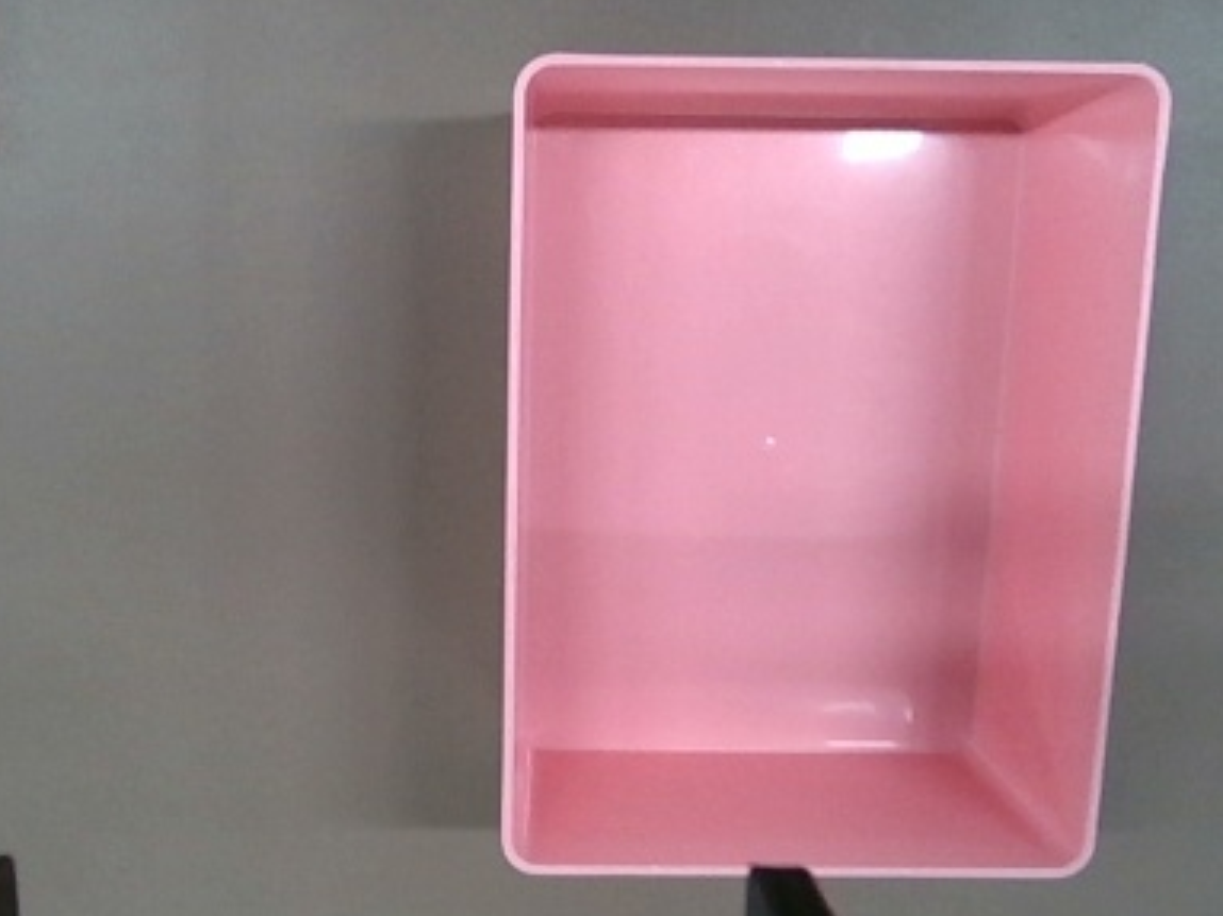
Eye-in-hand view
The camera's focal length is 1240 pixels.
The estimated width of the pink bin seen at x=831, y=298 is 257 mm.
